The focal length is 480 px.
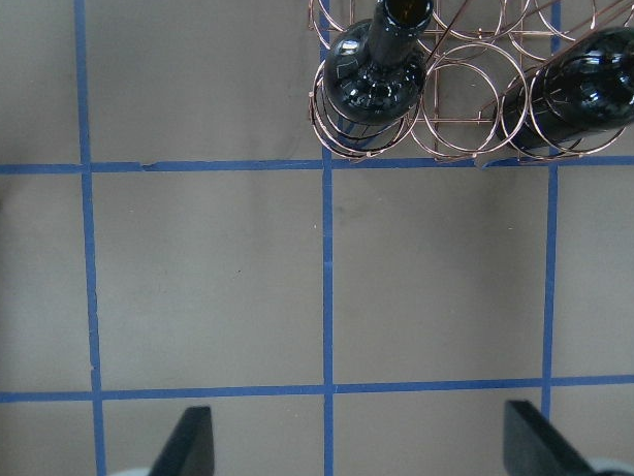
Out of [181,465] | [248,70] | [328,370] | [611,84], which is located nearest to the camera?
[181,465]

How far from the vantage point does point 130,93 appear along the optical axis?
1.573 feet

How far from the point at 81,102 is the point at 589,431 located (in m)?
0.64

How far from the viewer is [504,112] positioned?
1.441 ft

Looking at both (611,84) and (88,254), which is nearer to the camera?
(611,84)

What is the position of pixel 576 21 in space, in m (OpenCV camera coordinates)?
(0.267, -0.223, 0.483)

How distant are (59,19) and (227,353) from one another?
0.38m

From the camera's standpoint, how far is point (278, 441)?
51.8 centimetres

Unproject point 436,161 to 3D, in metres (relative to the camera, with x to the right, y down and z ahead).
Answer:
(0.123, -0.079, 0.488)

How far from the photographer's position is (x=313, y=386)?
513 millimetres

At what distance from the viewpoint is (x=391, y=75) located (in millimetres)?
303

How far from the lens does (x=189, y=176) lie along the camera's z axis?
0.49 metres

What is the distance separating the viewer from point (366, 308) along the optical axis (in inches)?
19.92

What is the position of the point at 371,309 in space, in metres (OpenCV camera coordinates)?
(0.058, 0.076, 0.506)

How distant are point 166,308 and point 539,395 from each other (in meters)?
0.41

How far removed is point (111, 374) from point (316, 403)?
0.720 ft

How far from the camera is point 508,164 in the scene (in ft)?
1.62

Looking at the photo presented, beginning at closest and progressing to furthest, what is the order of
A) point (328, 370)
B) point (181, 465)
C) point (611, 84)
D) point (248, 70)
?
1. point (181, 465)
2. point (611, 84)
3. point (248, 70)
4. point (328, 370)

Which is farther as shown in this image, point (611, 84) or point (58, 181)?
point (58, 181)

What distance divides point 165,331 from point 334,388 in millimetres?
188

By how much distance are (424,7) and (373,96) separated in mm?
87

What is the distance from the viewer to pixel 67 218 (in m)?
0.49

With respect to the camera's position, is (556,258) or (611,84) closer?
(611,84)
